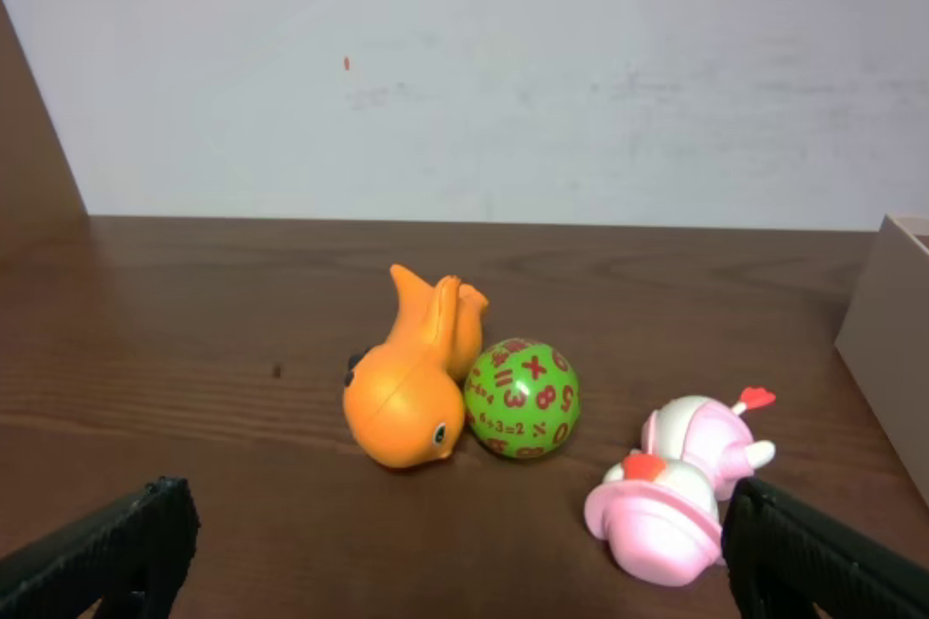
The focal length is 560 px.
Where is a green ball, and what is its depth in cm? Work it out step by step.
Location: (523, 380)
Endpoints: (522, 339), (522, 458)
Apparent size = 458 - 339 = 119 px
Physical size ~ 6.5 cm
Distance from the camera = focal length * physical size / apparent size = 560 * 6.5 / 119 = 30.6 cm
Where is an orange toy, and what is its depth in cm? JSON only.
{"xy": [401, 398], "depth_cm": 29.5}
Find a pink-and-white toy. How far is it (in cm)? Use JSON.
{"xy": [649, 509], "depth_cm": 24.5}
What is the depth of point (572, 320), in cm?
45.5
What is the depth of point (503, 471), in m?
0.321
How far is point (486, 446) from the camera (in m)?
0.338
